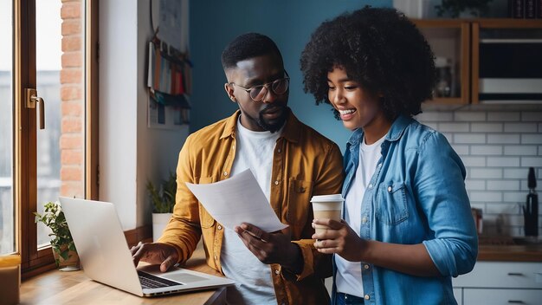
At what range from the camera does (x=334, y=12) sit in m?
3.94

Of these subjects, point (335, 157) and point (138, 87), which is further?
point (138, 87)

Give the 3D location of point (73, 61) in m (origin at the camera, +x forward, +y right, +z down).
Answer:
(2.77, -0.86, -0.39)

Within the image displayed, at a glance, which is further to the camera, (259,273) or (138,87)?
(138,87)

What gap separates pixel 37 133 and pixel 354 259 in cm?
138

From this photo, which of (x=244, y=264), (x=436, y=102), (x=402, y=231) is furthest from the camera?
(x=436, y=102)

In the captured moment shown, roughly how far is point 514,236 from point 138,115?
2351 millimetres

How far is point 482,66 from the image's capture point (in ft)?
11.7

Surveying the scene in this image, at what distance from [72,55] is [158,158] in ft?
2.49

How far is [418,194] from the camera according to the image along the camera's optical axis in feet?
5.54

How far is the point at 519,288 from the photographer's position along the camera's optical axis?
3.35 m

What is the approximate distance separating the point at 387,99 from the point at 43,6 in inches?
56.6

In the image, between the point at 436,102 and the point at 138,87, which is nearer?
the point at 138,87

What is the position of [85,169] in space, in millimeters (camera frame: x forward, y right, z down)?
(2844, -824, 75)

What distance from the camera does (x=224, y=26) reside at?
156 inches

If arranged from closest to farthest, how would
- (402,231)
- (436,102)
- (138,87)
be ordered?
1. (402,231)
2. (138,87)
3. (436,102)

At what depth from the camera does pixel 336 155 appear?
2082 millimetres

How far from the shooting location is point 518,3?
3.61 m

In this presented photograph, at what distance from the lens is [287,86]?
2.07 m

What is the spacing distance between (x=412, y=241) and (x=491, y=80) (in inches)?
83.3

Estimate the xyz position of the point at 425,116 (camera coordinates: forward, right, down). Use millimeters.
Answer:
(3941, 951, -221)

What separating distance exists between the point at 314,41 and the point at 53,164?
1254mm

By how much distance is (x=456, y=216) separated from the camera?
1625mm
